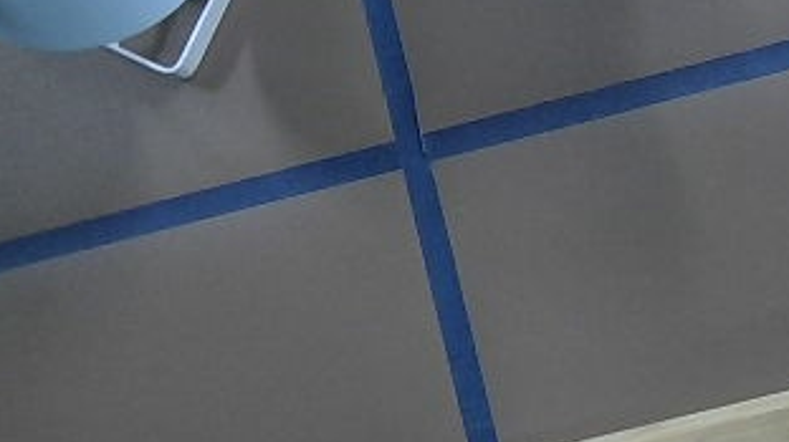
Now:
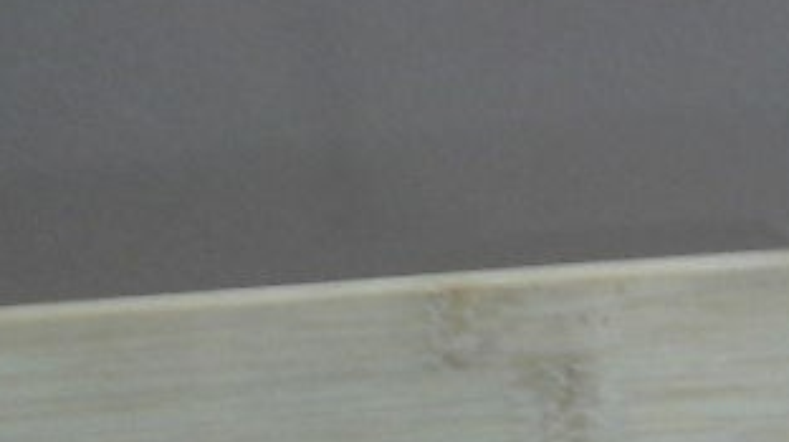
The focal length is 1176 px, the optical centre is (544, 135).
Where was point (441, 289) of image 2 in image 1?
out of view
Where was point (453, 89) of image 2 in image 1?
out of view
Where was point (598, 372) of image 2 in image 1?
out of view
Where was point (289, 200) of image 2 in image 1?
out of view
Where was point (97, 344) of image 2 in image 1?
out of view
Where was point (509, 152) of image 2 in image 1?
out of view
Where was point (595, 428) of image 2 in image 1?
out of view
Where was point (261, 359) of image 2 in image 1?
out of view
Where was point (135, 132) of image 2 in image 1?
out of view
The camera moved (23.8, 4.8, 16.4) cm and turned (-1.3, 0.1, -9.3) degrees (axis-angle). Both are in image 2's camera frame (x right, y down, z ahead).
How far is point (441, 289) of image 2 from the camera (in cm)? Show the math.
Same point in image 1: out of view, so can't triangulate
Depth by eye ~ 20.6 cm
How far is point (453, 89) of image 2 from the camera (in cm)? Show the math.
Same point in image 1: out of view, so can't triangulate
Depth by eye ~ 22.7 cm
